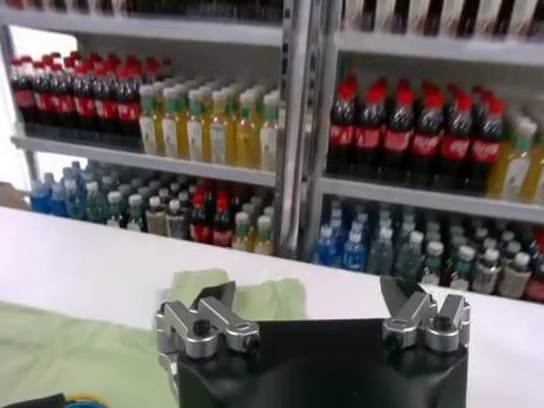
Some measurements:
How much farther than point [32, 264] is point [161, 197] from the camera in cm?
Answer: How much farther point [161, 197] is than point [32, 264] from the camera: 73.8 cm.
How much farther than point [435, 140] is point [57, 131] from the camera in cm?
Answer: How much farther point [57, 131] is than point [435, 140] from the camera: 31.7 cm.
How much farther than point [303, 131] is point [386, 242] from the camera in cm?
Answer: How much farther point [386, 242] is than point [303, 131] from the camera: 14.3 cm.
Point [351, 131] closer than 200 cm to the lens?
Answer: Yes.
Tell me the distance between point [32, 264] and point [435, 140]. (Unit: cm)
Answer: Taking depth into account, point [32, 264] and point [435, 140] are 83.1 cm apart.
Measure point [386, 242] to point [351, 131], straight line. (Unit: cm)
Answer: From point [386, 242] to point [351, 131] it is 31.3 cm.
